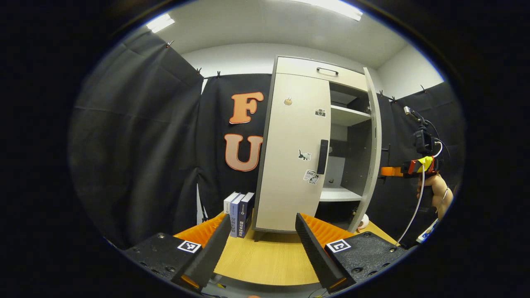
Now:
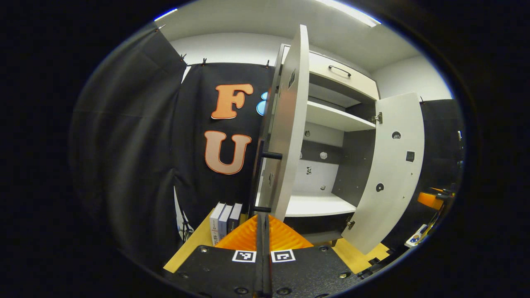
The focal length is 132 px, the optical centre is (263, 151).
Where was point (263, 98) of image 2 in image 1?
hidden
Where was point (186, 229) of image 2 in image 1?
hidden
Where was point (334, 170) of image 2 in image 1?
[341, 163]
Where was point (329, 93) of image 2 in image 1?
hidden
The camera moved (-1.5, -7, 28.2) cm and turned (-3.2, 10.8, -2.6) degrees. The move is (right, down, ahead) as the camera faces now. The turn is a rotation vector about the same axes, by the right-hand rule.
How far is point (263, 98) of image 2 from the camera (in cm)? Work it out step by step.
In image 1: hidden, so can't triangulate
Depth by eye ≈ 77.6 cm
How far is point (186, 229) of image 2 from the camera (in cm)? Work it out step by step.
In image 1: hidden, so can't triangulate
Depth by eye ≈ 81.3 cm
